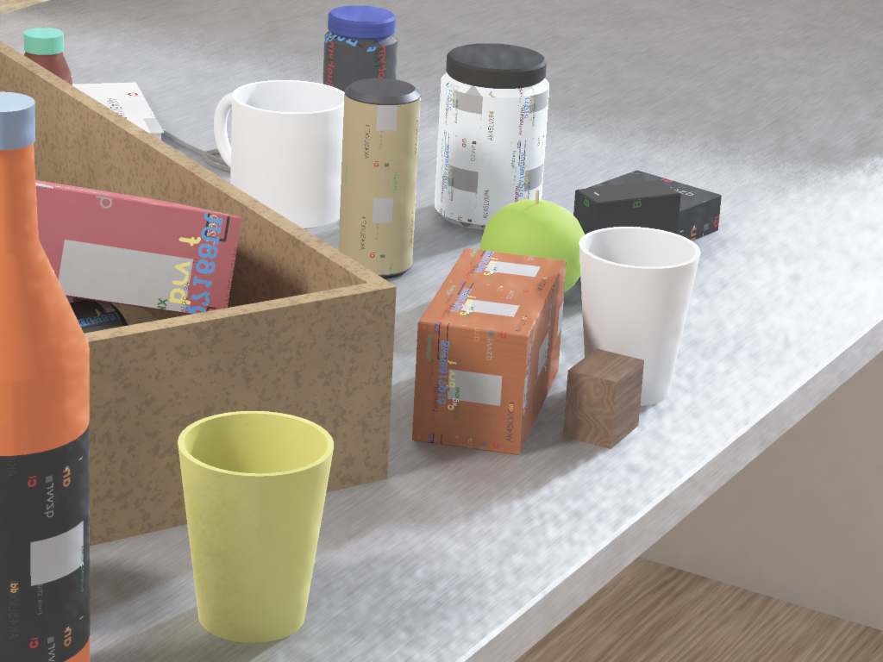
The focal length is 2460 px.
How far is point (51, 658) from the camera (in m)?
1.130
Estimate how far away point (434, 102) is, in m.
2.143
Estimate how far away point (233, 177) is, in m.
1.834
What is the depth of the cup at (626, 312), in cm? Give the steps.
Real size ≈ 6.4 cm
Opposite edges: (582, 302), (682, 325)
Size in pixels = √((682 - 582)² + (325 - 302)²) = 103 px
Distance from the camera = focal length · real size / size in pixels = 2460 · 6.4 / 103 = 152.9 cm
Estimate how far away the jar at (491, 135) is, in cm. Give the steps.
Real size ≈ 8.0 cm
Opposite edges: (438, 133), (545, 139)
Size in pixels = √((545 - 438)² + (139 - 133)²) = 107 px
Distance from the camera = focal length · real size / size in pixels = 2460 · 8.0 / 107 = 183.9 cm
